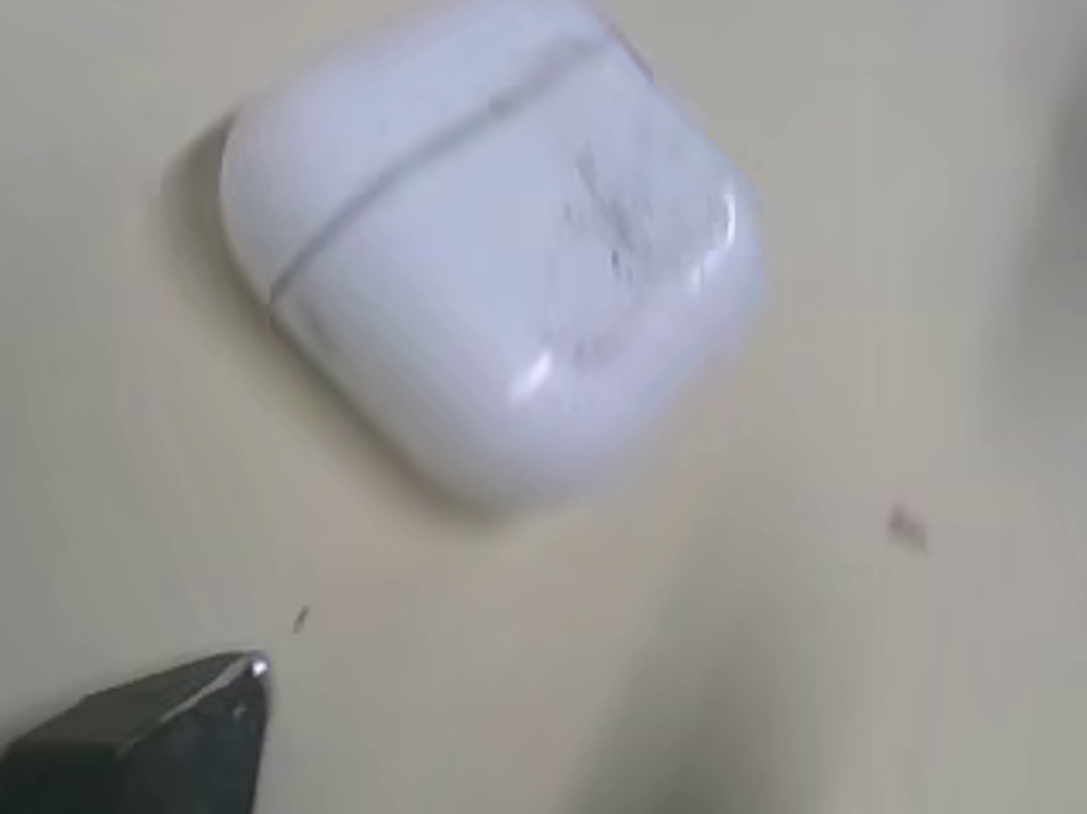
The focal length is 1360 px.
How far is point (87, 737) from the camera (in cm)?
7.5
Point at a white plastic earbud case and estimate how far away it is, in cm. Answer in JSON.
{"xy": [480, 217], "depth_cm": 11.0}
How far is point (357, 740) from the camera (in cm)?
10.8
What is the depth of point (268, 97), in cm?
10.8
